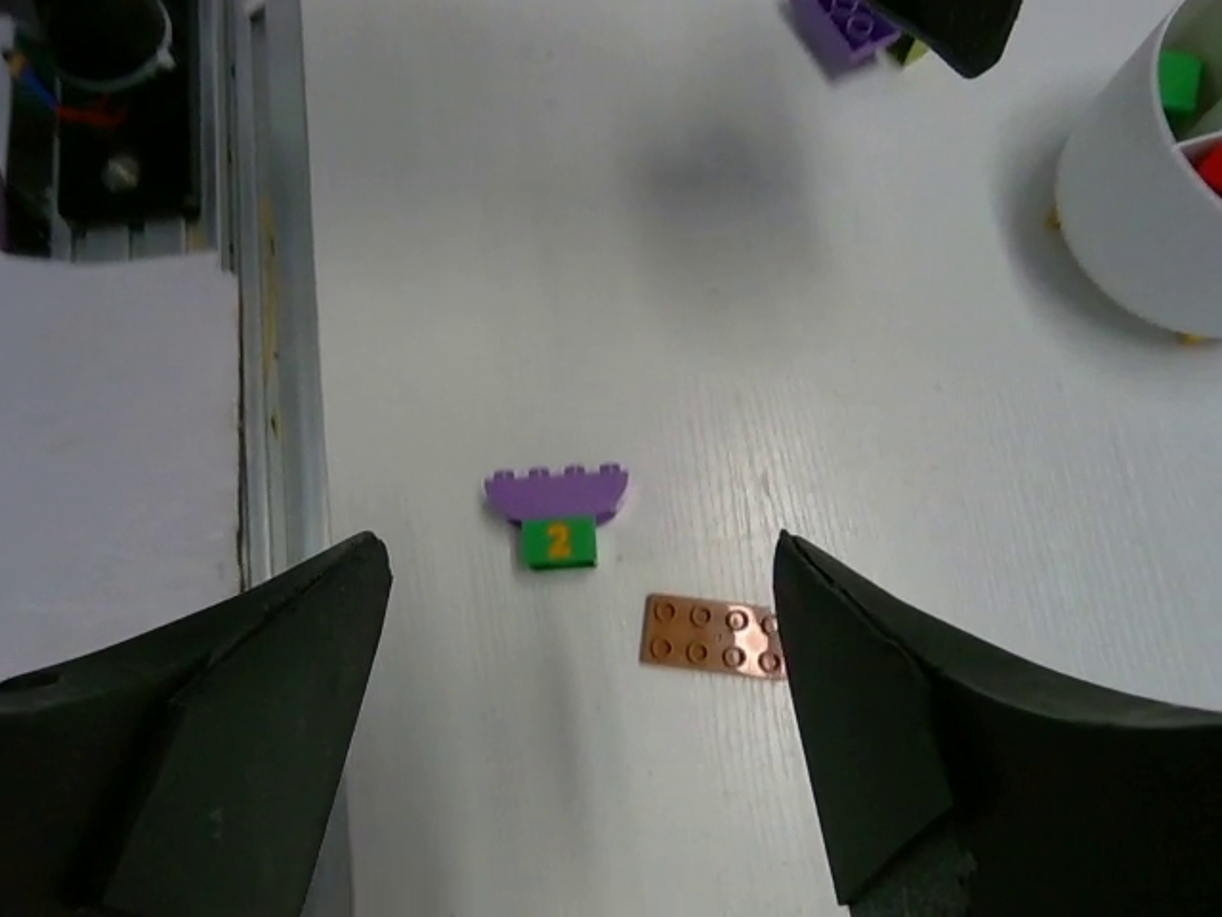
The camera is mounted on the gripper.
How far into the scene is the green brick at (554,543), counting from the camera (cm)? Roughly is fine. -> 33
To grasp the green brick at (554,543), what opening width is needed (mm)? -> 21
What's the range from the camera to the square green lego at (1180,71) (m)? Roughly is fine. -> 0.35
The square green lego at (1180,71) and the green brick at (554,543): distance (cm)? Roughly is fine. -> 36
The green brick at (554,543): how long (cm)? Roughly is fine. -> 3
